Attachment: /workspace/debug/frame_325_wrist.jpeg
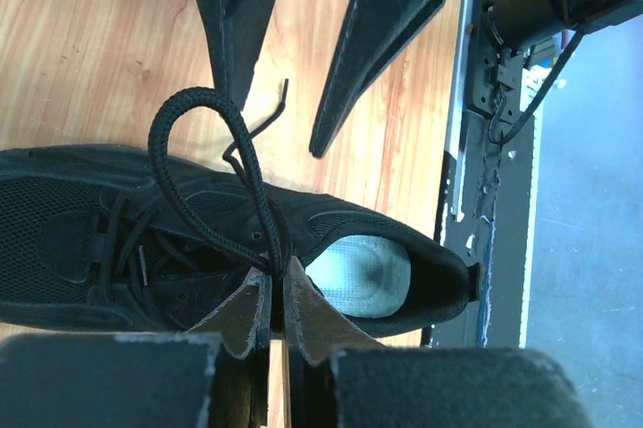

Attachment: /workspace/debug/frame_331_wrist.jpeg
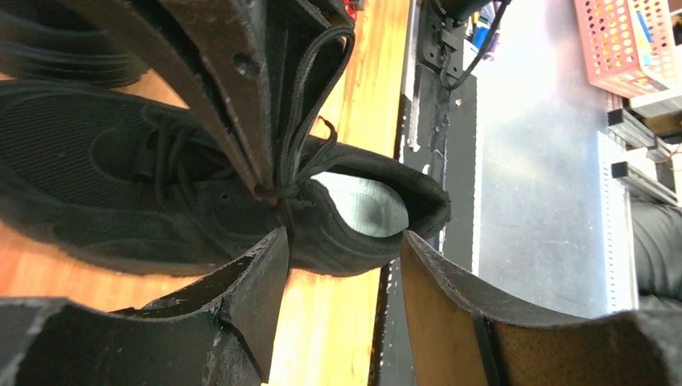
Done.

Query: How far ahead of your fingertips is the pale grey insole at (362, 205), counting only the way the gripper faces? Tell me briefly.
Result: About 8.0 cm, forward only.
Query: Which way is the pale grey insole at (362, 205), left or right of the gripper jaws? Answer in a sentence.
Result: It's right for the pale grey insole at (362, 205).
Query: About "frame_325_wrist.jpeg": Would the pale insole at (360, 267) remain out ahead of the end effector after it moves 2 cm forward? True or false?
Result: True.
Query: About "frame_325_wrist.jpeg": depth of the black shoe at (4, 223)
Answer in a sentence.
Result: The camera is 15.5 cm from the black shoe at (4, 223).
